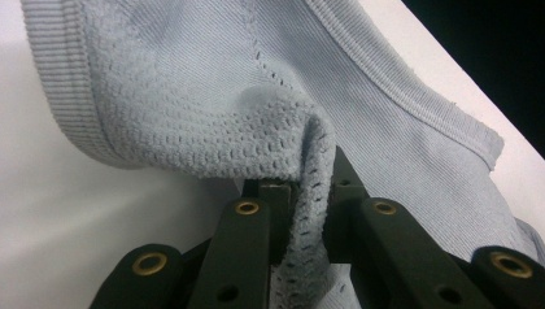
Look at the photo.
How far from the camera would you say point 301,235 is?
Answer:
82 mm
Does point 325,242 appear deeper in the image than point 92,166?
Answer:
No
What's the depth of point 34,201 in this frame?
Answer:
133 mm
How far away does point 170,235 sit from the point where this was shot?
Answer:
151 mm
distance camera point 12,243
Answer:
123 mm
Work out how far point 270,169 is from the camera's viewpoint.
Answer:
83 mm
